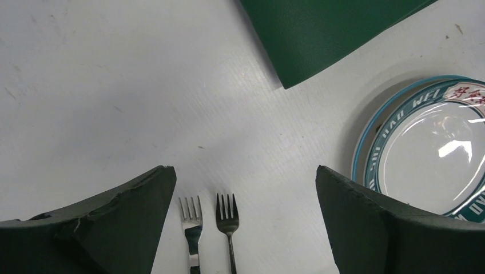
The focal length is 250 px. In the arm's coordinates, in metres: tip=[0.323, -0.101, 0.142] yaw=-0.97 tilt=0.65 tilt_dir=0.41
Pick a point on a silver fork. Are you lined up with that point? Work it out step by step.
Silver fork: at (191, 216)
Going straight down, the gripper lands at: (229, 136)
Gap right in the image ≈ -0.045 m
Gap up in the image ≈ -0.093 m
Image right, in the arm's axes = (cos(yaw), sin(yaw)) = (cos(-0.97), sin(-0.97)) = (0.565, -0.825)
Image up, in the arm's axes = (-sin(yaw), cos(yaw)) = (0.825, 0.565)
Move = gap right × image right + gap up × image up = -0.045 × (0.565, -0.825) + (-0.093) × (0.825, 0.565) = (-0.102, -0.015) m
New position = tip + move = (0.323, -0.101) + (-0.102, -0.015) = (0.221, -0.116) m
Distance to move = √((-0.102)² + (-0.015)²) = 0.103 m
Lined up (within 0.02 m)? 0.103 ≥ 0.02, so no
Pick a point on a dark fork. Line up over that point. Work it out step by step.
Dark fork: at (226, 220)
Going straight down, the gripper lands at: (229, 136)
Gap right in the image ≈ -0.004 m
Gap up in the image ≈ -0.099 m
Image right, in the arm's axes = (cos(yaw), sin(yaw)) = (cos(-0.97), sin(-0.97)) = (0.565, -0.825)
Image up, in the arm's axes = (-sin(yaw), cos(yaw)) = (0.825, 0.565)
Move = gap right × image right + gap up × image up = -0.004 × (0.565, -0.825) + (-0.099) × (0.825, 0.565) = (-0.084, -0.053) m
New position = tip + move = (0.323, -0.101) + (-0.084, -0.053) = (0.239, -0.154) m
Distance to move = √((-0.084)² + (-0.053)²) = 0.099 m
Lined up before the move (within 0.02 m)? 0.099 ≥ 0.02, so no
